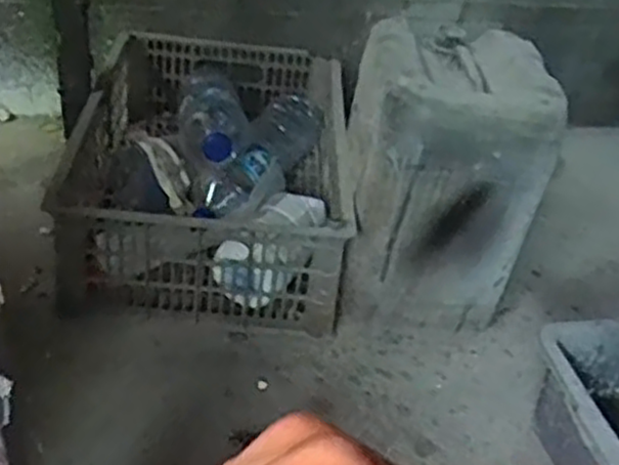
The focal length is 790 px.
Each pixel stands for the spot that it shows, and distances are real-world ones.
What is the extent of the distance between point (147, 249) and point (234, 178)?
0.698 feet

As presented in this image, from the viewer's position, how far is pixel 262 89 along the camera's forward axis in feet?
3.800

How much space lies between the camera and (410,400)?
0.832 meters

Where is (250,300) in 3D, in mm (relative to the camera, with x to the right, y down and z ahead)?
(-66, 75, 872)

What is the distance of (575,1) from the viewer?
4.104ft

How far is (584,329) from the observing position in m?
0.768

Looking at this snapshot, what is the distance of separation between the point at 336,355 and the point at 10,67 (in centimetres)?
65.8

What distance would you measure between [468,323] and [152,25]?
633 millimetres

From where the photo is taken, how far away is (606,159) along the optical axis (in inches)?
51.18

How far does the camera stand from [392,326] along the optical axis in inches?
35.11

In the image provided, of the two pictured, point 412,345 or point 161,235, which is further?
point 412,345

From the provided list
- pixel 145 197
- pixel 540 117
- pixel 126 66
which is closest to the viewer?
pixel 540 117

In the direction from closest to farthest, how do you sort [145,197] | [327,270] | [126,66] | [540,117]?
[540,117]
[327,270]
[145,197]
[126,66]

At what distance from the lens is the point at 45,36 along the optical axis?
43.52 inches

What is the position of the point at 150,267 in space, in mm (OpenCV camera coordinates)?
(-170, 38, 836)

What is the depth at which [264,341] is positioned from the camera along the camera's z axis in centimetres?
86.7

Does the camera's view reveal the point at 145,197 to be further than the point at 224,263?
Yes

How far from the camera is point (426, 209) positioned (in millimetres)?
793

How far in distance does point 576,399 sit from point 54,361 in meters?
0.509

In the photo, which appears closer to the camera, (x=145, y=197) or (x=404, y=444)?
(x=404, y=444)

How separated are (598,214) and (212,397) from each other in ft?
2.138

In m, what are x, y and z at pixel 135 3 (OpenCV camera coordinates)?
(-0.253, -0.333, 1.137)

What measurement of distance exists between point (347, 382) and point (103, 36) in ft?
1.994
